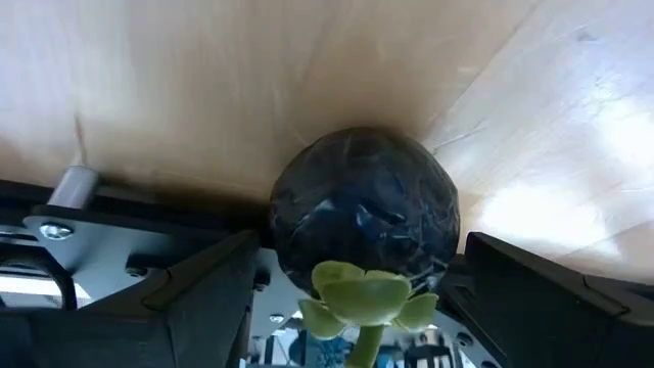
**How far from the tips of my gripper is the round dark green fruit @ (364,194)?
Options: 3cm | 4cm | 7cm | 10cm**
3cm

